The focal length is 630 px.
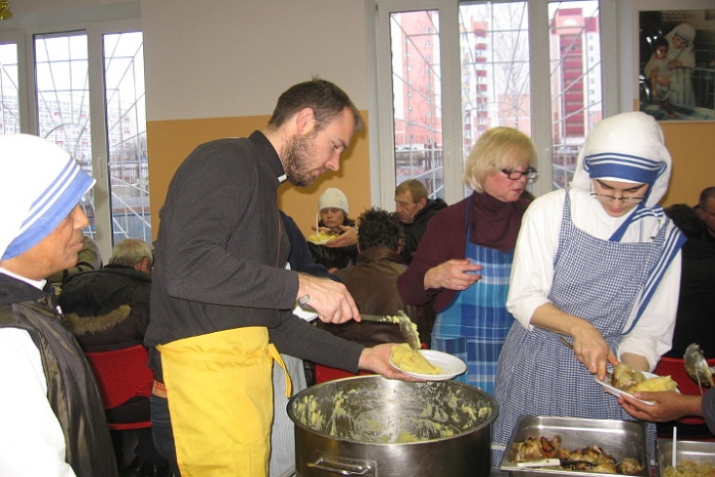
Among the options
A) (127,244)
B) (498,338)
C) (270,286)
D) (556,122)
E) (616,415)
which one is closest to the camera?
(270,286)

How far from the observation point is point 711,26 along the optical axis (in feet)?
17.1

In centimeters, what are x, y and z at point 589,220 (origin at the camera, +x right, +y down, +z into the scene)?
(72, -6, 195)

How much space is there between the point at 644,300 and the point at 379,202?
4.19 metres

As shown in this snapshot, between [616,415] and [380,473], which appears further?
[616,415]

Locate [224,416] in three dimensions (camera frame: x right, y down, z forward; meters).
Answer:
(-0.33, 0.45, 1.59)

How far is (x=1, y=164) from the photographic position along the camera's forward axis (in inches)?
46.1

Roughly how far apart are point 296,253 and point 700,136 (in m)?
4.06

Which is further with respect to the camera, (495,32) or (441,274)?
(495,32)

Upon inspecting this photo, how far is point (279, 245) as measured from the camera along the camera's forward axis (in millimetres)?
1761

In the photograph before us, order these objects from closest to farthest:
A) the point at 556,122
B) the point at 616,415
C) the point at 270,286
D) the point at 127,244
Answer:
the point at 270,286 → the point at 616,415 → the point at 127,244 → the point at 556,122

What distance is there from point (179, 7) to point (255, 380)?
5.04m

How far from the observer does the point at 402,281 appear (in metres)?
2.56

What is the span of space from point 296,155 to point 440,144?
4331mm

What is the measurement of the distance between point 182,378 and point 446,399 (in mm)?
758

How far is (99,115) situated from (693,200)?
567cm

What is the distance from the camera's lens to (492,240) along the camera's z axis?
2402 mm

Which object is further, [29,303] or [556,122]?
[556,122]

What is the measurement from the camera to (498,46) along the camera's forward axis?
5.86 m

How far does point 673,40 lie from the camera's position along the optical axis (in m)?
5.26

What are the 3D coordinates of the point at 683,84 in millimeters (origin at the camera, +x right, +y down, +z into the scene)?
(2699, -1275, 5238)

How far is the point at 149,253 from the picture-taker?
380 cm

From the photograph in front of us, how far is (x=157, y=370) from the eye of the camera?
5.68 feet
